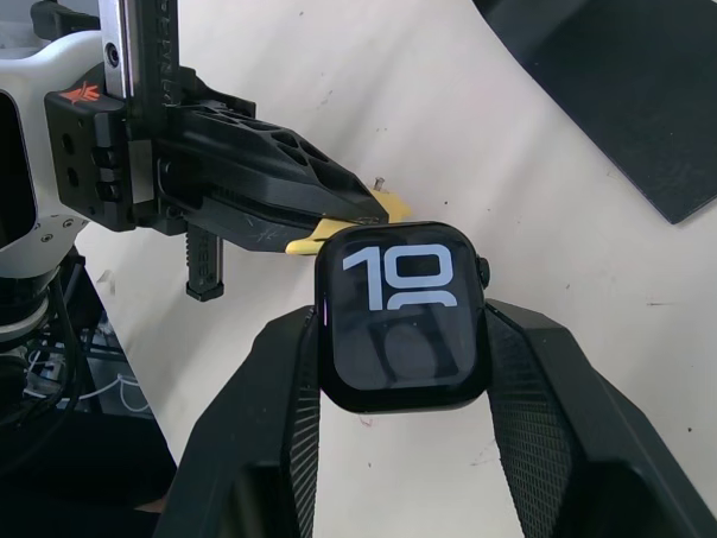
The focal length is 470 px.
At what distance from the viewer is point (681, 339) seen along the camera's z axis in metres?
0.140

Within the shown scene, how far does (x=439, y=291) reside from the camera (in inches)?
3.71

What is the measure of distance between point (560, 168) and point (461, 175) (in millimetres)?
42

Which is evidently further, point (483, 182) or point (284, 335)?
point (483, 182)

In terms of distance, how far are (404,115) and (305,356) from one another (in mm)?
186

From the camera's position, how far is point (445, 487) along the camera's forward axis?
0.546 feet

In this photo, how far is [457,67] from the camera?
0.222 metres

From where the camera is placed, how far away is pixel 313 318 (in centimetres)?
9.3

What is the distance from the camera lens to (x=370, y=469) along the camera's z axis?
18.6 cm

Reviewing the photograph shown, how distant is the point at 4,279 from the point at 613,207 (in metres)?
0.270

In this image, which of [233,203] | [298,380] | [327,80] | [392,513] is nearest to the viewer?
[298,380]

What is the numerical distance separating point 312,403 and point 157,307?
0.903 feet

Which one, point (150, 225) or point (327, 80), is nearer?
point (150, 225)

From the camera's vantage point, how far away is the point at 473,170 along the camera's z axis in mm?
202

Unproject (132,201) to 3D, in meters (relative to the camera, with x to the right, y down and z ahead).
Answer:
(-0.066, -0.020, 0.134)

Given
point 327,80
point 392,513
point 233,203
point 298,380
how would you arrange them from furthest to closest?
point 327,80 > point 392,513 > point 233,203 > point 298,380

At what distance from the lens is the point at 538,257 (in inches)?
6.81

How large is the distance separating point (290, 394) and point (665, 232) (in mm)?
140

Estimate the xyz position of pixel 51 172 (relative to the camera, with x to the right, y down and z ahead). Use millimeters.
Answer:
(-90, -28, 135)

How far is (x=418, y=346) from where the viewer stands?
90 mm

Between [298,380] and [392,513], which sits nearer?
[298,380]

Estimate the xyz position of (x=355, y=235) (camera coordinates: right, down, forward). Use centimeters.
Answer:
(-0.1, -0.7, 9.9)
